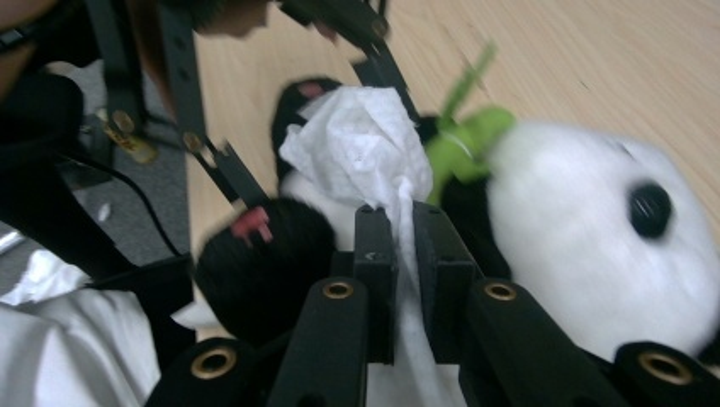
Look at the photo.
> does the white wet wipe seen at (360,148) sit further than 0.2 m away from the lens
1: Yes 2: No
2: No
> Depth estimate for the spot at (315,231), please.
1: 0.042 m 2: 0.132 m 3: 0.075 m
2: 0.132 m
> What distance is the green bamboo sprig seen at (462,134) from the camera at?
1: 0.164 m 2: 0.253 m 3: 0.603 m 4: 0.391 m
1: 0.164 m
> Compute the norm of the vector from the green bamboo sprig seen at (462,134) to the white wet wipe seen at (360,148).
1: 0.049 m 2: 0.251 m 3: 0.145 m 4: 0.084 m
4: 0.084 m
